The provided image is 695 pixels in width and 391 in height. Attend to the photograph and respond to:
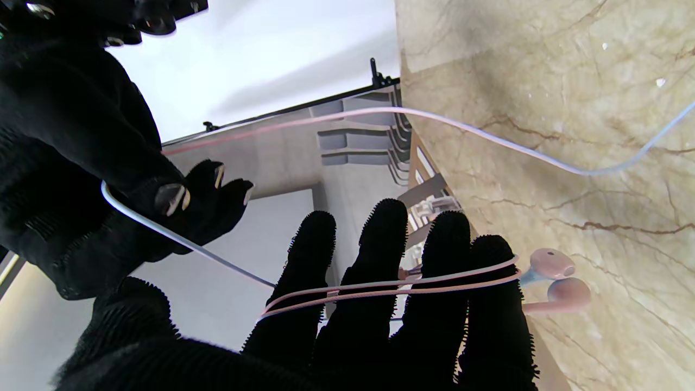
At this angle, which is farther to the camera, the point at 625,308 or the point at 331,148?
the point at 331,148

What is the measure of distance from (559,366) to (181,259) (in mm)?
714

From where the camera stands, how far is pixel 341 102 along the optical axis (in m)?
0.914

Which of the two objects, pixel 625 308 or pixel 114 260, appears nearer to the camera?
pixel 114 260

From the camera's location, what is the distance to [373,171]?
2.601 ft

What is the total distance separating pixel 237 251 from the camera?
2.184 feet

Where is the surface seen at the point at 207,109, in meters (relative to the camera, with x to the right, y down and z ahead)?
(-0.691, -0.504, 1.551)

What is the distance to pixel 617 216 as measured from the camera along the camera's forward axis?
23.9 centimetres

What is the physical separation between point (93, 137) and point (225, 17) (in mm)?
1459

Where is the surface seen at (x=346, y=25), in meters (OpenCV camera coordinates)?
(0.032, -0.823, 1.354)

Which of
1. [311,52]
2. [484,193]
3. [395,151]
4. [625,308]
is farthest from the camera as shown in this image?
[311,52]

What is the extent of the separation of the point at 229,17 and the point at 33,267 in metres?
1.143

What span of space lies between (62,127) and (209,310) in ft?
1.807

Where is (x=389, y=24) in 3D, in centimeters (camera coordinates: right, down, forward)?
(23.3, -83.9, 136.8)

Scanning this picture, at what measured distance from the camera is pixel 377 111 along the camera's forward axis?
914mm

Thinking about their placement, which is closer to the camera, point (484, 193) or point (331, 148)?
point (484, 193)

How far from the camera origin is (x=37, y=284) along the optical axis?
2.304 ft

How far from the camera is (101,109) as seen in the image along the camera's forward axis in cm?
11.1

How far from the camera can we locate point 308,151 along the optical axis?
0.905m

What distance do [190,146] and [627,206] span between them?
41.01 inches

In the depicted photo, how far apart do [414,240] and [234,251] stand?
0.393 meters

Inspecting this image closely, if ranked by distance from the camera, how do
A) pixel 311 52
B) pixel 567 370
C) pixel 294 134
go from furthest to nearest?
pixel 311 52 > pixel 294 134 > pixel 567 370

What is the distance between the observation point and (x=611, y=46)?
207 mm
